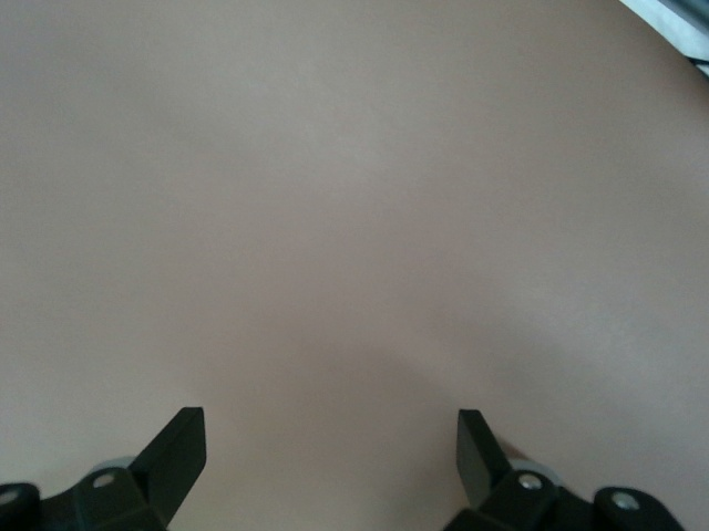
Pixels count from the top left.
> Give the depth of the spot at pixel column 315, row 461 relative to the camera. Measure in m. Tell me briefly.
It's about 0.574 m away.
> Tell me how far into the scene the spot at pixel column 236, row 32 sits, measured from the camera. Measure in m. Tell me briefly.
Looks like 0.509 m.
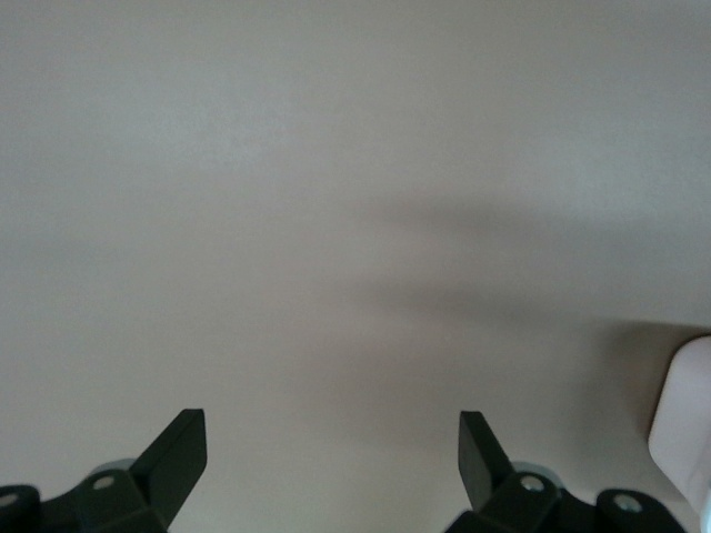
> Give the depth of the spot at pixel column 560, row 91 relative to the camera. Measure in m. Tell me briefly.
It's about 0.492 m away.
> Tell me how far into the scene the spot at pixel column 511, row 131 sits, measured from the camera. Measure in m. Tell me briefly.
Looks like 0.503 m.
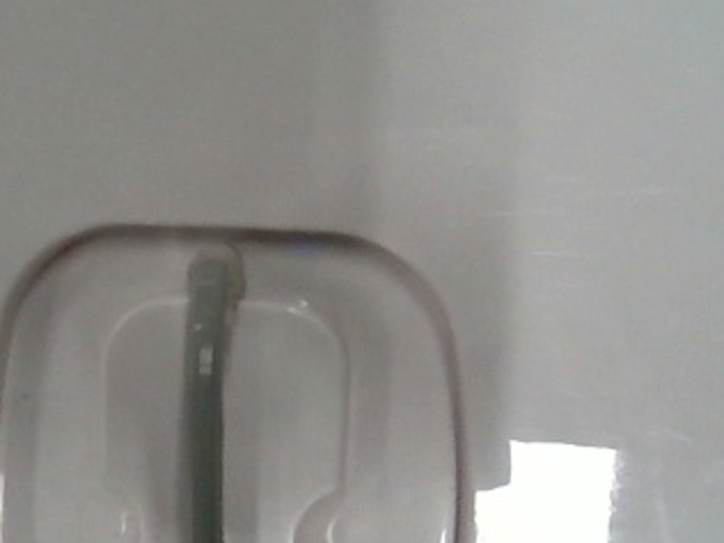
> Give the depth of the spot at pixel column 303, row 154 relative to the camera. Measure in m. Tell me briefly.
It's about 0.166 m away.
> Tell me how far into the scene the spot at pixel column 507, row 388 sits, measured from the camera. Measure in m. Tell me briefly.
Looks like 0.173 m.
